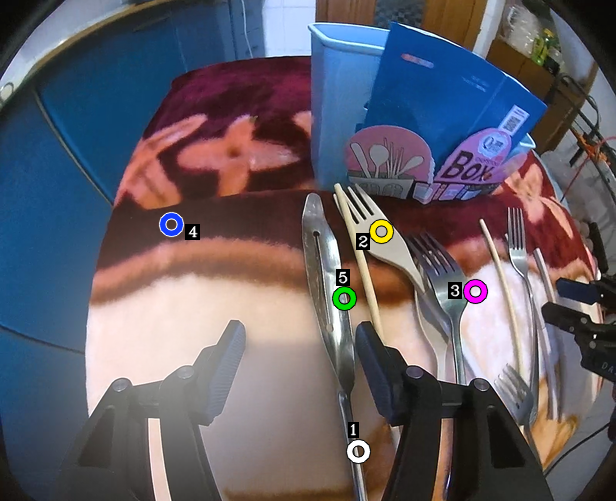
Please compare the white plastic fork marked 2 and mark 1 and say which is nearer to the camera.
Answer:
Mark 1.
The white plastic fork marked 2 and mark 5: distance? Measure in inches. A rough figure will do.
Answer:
About 2in.
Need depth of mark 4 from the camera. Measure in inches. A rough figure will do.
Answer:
About 6in.
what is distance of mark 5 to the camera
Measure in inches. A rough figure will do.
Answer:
About 4in.
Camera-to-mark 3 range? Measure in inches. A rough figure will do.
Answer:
About 5in.
